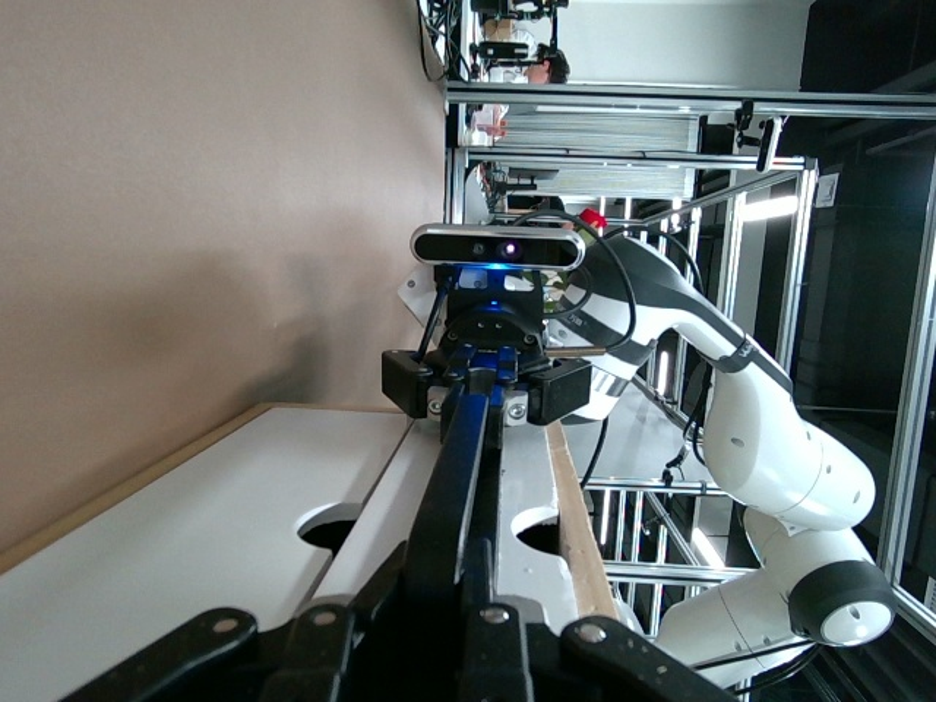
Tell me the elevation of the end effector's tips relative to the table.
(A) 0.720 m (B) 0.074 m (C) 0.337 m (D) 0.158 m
(D) 0.158 m
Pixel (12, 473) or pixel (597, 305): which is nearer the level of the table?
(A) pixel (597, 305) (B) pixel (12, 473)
(B) pixel (12, 473)
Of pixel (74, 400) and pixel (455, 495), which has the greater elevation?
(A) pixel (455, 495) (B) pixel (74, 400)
(A) pixel (455, 495)
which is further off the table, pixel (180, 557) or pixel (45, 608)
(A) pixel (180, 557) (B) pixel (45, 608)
(A) pixel (180, 557)
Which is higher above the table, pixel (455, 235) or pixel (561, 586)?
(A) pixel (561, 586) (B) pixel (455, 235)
(A) pixel (561, 586)
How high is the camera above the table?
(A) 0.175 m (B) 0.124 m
(A) 0.175 m
